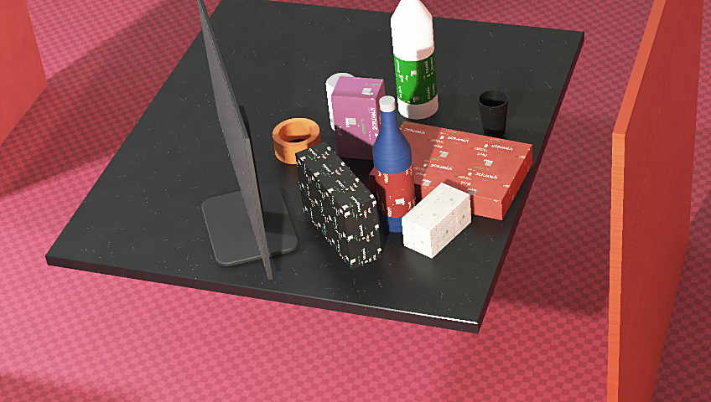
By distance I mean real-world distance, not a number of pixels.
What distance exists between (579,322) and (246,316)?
821mm

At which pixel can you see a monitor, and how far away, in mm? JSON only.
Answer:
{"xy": [231, 206], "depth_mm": 3214}

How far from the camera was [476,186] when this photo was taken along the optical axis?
312.9 centimetres

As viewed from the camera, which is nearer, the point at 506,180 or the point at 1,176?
the point at 506,180

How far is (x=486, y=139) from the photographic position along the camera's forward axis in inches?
127.77

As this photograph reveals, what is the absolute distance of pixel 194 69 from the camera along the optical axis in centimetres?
363.4

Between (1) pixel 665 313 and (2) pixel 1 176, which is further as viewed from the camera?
(2) pixel 1 176

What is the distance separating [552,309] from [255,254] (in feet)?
3.231

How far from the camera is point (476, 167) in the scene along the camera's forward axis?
125.08 inches

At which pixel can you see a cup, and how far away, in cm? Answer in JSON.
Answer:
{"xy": [493, 111], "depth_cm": 327.6}

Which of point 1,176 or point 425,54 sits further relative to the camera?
point 1,176

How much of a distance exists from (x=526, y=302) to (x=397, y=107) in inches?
26.39

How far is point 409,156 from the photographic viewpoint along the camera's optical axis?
9.916ft

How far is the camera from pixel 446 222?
3.043m

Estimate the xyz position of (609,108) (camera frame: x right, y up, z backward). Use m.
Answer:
(0.719, 0.263, -4.390)

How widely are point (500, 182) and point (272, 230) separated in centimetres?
47.0

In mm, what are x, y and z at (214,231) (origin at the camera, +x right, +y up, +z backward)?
(-288, -62, -3157)

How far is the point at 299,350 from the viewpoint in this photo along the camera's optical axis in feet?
12.311

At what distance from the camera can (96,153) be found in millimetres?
4441
